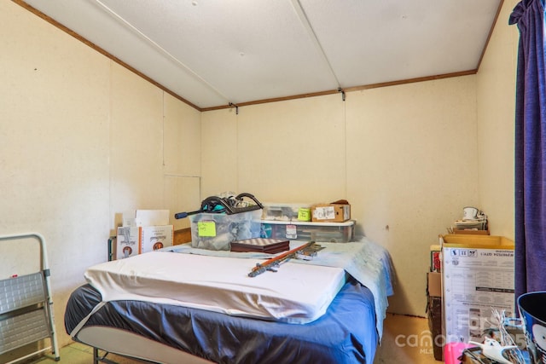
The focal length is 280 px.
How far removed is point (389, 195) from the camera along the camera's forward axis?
123 inches

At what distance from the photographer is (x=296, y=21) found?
212 centimetres

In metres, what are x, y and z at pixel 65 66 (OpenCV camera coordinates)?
(-1.73, -0.96, 2.29)

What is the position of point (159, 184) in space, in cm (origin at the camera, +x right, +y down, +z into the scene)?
(-134, 3, 327)

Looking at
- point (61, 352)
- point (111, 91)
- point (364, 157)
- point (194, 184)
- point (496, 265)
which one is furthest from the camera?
point (194, 184)

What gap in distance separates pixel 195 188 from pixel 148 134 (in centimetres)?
108

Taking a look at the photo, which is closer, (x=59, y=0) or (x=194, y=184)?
(x=59, y=0)

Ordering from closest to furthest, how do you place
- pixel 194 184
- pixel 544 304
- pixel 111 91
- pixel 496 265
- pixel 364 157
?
pixel 544 304
pixel 496 265
pixel 111 91
pixel 364 157
pixel 194 184

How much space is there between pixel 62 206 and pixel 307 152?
101 inches

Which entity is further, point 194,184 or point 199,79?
point 194,184

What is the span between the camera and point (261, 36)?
7.53ft

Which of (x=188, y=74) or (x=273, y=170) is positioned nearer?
(x=188, y=74)

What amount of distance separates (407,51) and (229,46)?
1613 millimetres

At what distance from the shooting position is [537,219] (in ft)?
3.97

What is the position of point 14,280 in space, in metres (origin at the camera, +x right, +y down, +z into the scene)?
(-1.79, 0.68, 1.91)

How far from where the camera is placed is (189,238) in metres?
3.44

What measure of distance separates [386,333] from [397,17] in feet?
8.86

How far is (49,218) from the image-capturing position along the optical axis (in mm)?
2172

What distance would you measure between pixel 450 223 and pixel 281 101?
2437 mm

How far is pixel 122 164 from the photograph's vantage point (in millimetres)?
2785

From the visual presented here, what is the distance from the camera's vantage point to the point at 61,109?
226 centimetres

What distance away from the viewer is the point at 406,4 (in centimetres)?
192

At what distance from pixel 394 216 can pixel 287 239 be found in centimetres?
123
